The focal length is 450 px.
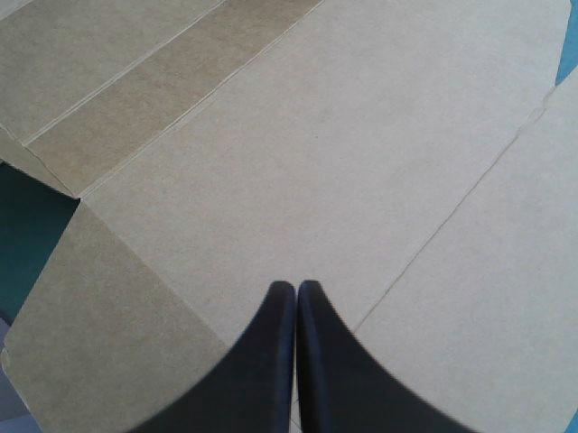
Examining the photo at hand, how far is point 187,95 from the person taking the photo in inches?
13.48

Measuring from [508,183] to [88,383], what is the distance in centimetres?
26.6

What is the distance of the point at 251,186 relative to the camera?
0.293 metres

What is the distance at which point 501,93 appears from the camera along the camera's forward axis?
12.32 inches

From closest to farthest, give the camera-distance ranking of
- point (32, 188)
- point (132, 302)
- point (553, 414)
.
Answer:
point (553, 414) → point (132, 302) → point (32, 188)

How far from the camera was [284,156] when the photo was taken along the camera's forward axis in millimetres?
303

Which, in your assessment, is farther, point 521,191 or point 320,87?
point 320,87

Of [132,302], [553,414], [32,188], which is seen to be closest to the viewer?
[553,414]

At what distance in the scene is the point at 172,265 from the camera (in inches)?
10.59

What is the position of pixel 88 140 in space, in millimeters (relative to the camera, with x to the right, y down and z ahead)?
(-145, -41, 327)

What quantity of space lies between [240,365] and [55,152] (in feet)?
0.981

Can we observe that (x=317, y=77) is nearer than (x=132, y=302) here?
No

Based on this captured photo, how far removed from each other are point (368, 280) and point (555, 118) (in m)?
0.171

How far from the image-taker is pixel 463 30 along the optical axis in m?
0.349

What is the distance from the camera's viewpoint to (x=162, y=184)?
0.987 feet

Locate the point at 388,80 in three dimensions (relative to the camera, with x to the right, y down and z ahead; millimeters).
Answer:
(74, -85, 329)

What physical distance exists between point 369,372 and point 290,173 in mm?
223

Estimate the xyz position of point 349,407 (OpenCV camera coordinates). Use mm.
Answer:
(9, 31, 65)

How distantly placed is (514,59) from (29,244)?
1.171 ft

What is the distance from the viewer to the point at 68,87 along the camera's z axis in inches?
14.13

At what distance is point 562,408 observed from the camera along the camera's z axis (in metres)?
0.211

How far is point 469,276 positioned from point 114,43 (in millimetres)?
332

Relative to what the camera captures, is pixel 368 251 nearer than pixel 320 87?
Yes
